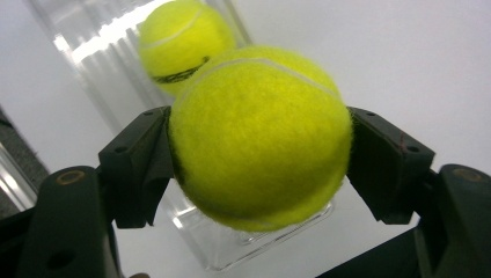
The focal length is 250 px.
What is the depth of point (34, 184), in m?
0.224
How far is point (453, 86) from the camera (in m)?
0.239
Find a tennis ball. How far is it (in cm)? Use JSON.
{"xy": [259, 121], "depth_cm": 7.9}
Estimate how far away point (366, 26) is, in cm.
22.3
